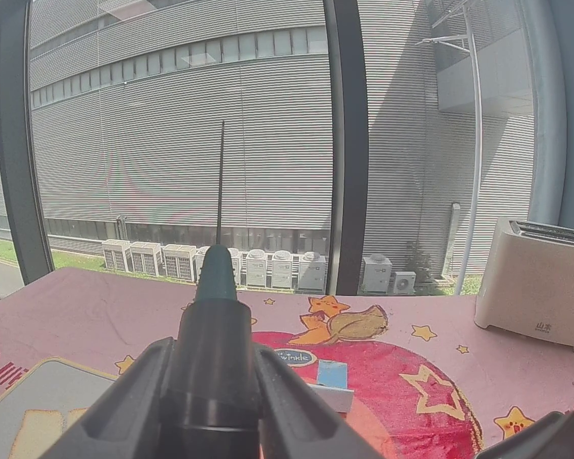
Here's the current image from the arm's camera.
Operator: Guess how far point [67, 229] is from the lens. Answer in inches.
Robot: 38.9 inches
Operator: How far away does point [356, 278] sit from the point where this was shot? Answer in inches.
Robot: 30.4 inches
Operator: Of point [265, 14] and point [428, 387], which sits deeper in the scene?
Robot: point [265, 14]
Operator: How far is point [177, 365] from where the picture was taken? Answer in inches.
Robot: 2.5 inches
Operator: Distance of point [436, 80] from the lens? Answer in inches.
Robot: 29.0 inches
